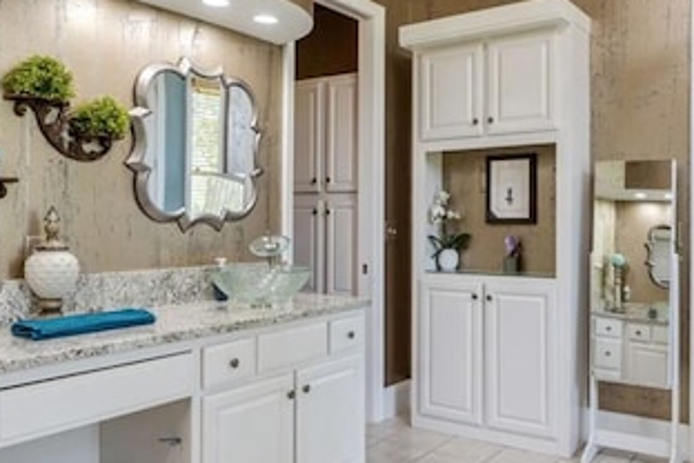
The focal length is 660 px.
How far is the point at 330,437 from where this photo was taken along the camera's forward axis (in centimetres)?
280

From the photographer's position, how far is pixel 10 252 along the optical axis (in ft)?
7.88

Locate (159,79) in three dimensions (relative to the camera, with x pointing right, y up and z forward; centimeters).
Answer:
(-78, 64, 280)

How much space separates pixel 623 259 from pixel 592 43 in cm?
121

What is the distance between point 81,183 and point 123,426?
3.03ft

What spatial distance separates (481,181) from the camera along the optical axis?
13.1 ft

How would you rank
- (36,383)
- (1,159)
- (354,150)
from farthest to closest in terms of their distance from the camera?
(354,150) > (1,159) > (36,383)

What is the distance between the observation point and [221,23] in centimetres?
304

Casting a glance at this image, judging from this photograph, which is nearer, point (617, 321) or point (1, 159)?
point (1, 159)

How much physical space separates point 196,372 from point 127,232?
78 centimetres

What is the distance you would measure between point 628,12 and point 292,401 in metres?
2.67

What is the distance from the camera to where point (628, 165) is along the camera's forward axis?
3272 millimetres

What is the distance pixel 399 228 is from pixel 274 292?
1.52 metres

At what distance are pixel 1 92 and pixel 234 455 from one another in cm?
150

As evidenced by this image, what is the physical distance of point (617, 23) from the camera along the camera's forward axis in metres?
3.45

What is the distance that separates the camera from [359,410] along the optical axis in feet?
9.75

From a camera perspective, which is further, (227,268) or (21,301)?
(227,268)

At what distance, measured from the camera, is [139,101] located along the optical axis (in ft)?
8.97

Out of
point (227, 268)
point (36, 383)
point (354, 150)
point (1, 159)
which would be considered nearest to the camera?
point (36, 383)

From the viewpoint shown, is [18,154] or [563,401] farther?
[563,401]

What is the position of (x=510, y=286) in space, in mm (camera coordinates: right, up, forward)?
(885, -290, 3458)

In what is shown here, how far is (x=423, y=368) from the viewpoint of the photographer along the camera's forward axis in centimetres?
379

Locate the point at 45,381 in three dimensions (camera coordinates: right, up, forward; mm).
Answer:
(-825, -413, 1902)
